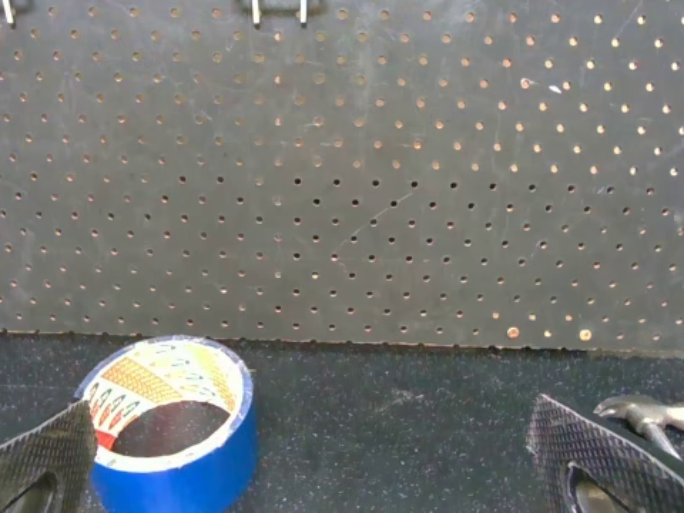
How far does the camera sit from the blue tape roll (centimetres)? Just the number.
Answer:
20.6
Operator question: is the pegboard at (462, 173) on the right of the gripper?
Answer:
Yep.
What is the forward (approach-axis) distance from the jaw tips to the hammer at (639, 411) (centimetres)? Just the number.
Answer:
12.1
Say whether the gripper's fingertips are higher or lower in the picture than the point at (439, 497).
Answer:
Higher.
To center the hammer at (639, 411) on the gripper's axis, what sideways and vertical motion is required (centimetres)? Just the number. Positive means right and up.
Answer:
(18.3, -12.6)
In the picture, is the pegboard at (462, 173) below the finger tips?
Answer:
Nope.
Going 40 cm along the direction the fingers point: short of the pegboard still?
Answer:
Nope.
